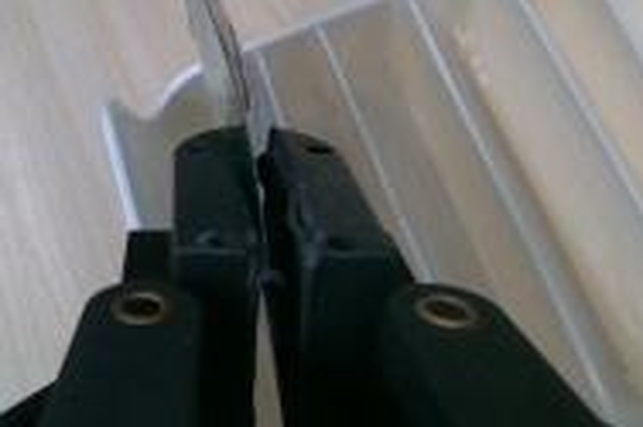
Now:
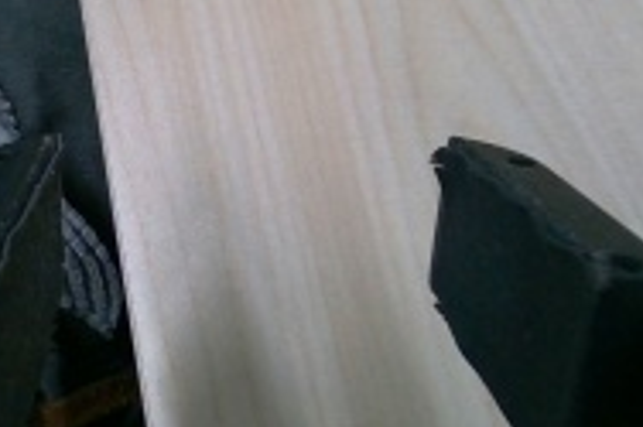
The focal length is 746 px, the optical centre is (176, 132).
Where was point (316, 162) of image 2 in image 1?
out of view
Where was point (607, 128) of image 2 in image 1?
out of view
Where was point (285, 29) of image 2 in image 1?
out of view
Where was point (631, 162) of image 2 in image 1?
out of view
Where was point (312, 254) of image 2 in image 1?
out of view
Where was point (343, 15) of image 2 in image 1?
out of view
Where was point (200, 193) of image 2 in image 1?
out of view
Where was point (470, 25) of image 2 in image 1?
out of view
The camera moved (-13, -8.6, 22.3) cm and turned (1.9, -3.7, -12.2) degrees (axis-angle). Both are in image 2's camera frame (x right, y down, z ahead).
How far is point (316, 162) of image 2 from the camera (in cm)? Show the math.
Match in image 1: out of view, so can't triangulate
Estimated depth: about 14.1 cm
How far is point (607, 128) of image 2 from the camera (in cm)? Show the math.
Match in image 1: out of view, so can't triangulate
Estimated depth: about 13.3 cm
